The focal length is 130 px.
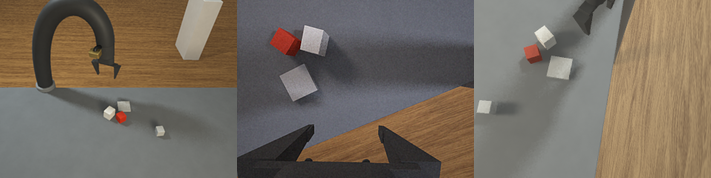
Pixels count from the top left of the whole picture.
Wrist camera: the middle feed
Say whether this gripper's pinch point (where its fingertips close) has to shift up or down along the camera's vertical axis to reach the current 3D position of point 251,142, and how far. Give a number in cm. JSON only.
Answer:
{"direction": "down", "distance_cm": 7.3}

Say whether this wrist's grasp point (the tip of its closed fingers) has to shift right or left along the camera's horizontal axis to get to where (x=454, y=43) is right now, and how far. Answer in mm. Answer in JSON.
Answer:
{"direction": "right", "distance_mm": 192}

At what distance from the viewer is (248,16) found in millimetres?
251

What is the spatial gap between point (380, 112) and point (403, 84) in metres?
0.072

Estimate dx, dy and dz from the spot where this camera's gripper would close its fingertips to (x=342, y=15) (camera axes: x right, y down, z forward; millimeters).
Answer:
(-13, -184, 89)

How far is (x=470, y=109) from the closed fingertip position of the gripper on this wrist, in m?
1.260

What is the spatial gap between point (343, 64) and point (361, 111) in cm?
10.0

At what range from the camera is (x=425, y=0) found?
0.759 feet

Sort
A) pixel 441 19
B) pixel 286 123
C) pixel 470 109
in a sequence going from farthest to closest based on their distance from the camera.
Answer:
pixel 470 109 → pixel 286 123 → pixel 441 19

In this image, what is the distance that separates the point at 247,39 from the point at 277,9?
8.3 cm

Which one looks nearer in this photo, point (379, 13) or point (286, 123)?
point (379, 13)

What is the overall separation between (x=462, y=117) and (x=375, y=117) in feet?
3.681

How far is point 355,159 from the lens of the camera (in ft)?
3.729

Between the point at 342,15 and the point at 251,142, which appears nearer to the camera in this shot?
the point at 342,15

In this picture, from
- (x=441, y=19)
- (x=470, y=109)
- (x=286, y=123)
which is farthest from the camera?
(x=470, y=109)

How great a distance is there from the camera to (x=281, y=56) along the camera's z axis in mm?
260

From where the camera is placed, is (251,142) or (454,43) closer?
(454,43)

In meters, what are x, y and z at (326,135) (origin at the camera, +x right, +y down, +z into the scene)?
(-0.062, 0.100, 0.280)

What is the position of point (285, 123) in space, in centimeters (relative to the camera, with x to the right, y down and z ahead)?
(-15.1, 7.3, 28.1)

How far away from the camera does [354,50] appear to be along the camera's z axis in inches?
9.87

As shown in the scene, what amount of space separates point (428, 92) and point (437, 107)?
3.069 ft

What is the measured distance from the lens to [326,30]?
9.75 inches

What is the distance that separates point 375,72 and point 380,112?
8.2cm

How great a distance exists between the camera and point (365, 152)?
44.15 inches

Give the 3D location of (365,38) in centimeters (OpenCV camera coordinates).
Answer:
(2.0, -9.5, 24.6)

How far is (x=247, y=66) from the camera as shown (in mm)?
266

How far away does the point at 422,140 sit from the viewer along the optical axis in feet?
3.537
